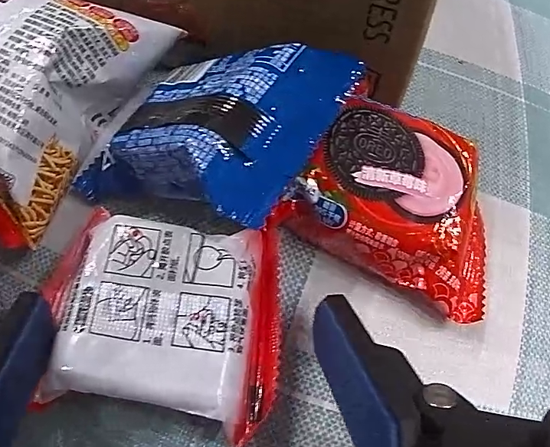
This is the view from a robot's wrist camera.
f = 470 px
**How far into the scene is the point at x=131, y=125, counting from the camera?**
roughly 5.1 inches

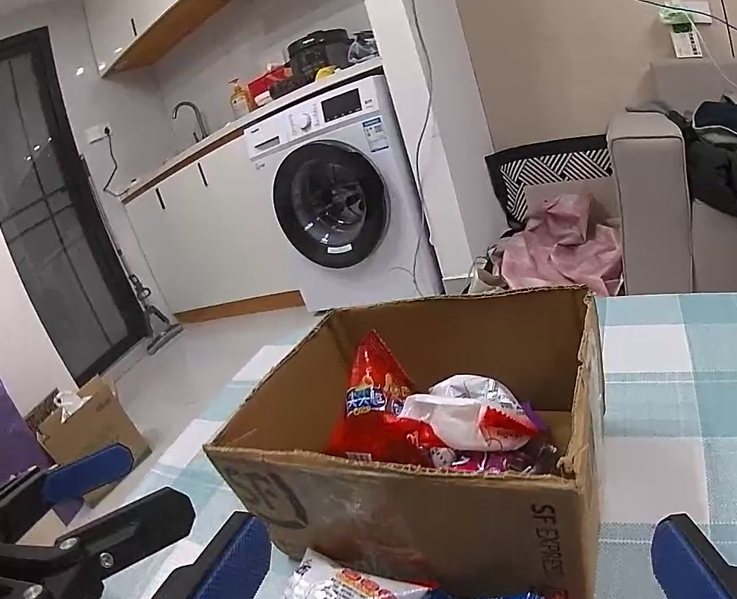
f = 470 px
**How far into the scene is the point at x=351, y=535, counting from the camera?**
roughly 8.3 inches

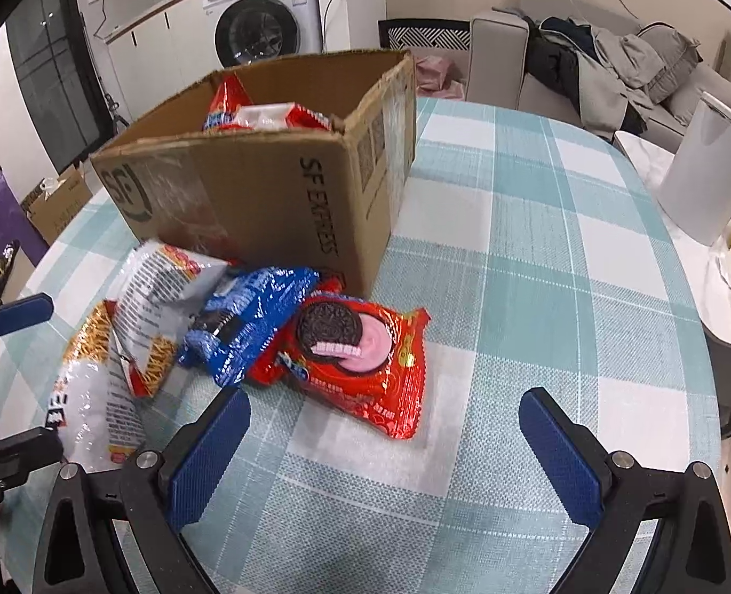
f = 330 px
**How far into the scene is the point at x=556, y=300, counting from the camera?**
roughly 6.9 inches

